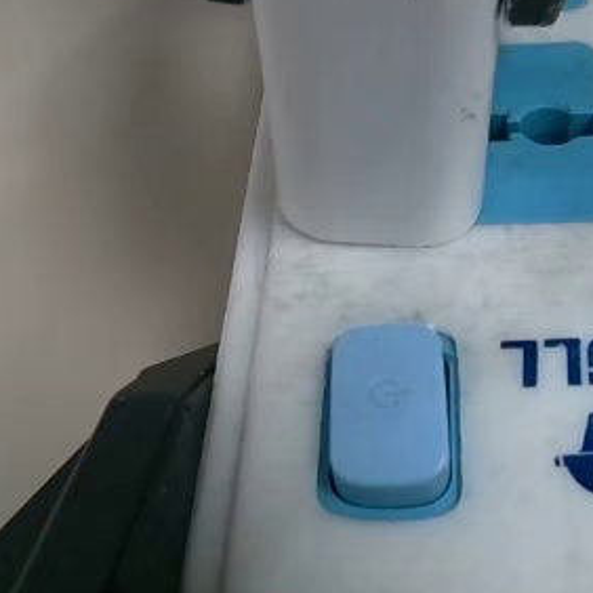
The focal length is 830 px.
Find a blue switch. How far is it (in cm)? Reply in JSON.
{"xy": [387, 459], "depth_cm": 7.2}
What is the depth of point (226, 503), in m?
0.07
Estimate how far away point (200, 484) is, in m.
0.07
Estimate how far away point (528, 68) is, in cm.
10.6
